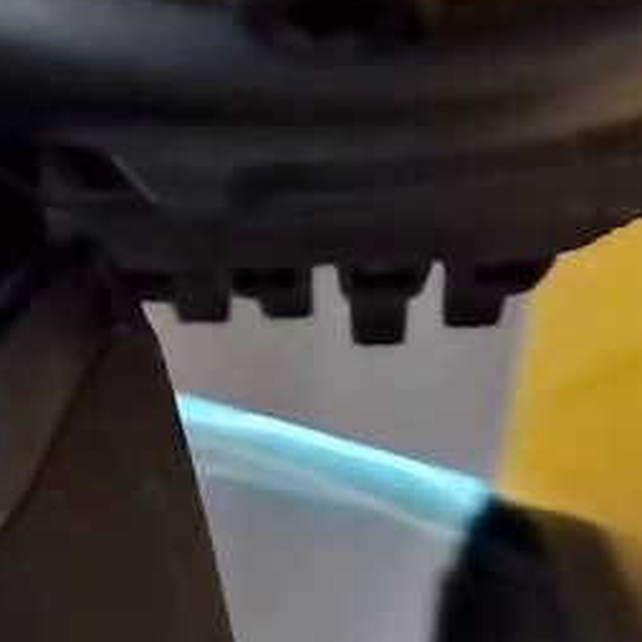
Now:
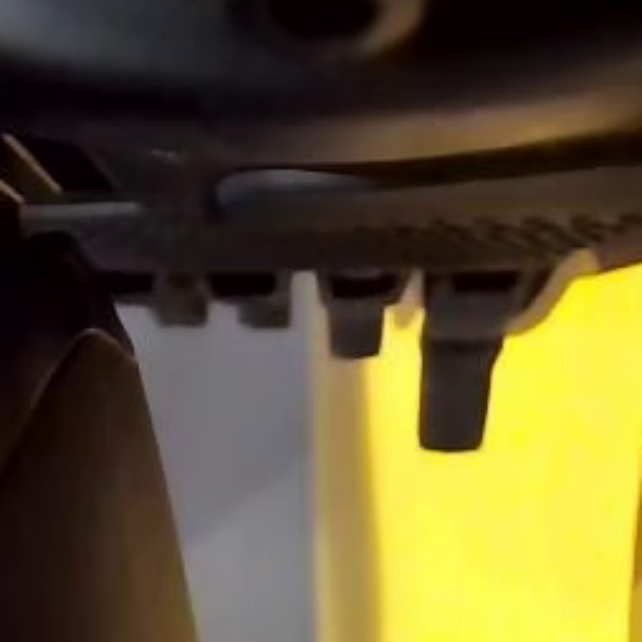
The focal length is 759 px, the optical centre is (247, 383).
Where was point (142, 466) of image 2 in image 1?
on the gripper
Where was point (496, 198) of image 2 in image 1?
on the gripper
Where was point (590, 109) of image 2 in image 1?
on the gripper
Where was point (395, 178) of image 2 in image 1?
on the gripper
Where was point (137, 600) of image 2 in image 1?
on the gripper
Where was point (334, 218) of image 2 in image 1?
on the gripper
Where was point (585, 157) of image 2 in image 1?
on the gripper
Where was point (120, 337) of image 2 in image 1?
on the gripper
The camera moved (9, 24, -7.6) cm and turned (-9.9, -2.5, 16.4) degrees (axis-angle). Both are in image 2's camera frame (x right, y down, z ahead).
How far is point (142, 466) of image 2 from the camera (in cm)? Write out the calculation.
In image 1: it moves with the camera, so can't triangulate
Depth by eye ≈ 7.6 cm
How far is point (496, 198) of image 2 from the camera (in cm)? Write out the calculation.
In image 1: it moves with the camera, so can't triangulate
Depth by eye ≈ 7.4 cm
